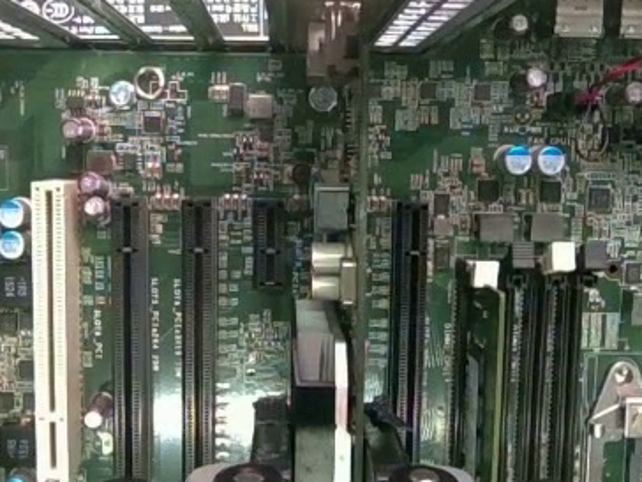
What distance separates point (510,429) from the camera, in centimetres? 21.7 cm
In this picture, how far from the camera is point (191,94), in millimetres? 199 mm
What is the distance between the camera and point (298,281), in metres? 0.207 m
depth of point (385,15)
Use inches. 5.7 in
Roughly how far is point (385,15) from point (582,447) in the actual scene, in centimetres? 14.8 cm
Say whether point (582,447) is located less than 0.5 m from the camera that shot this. Yes
